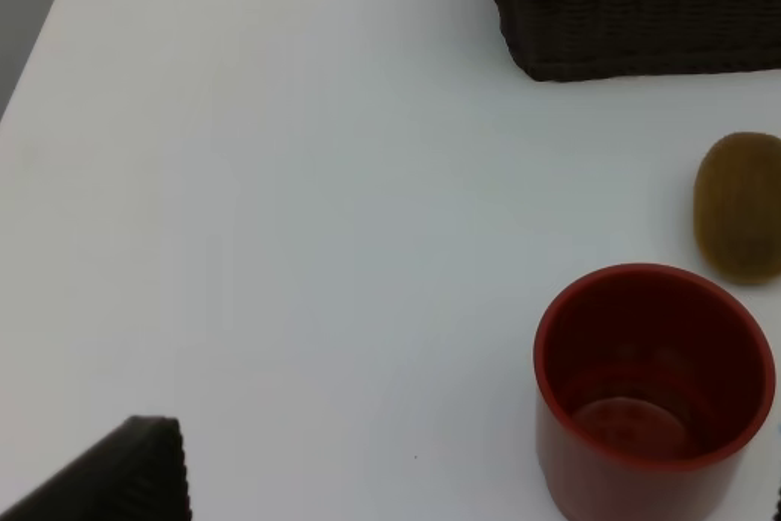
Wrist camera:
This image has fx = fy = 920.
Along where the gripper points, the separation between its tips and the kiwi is 304 millimetres.
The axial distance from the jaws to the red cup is 232 millimetres.
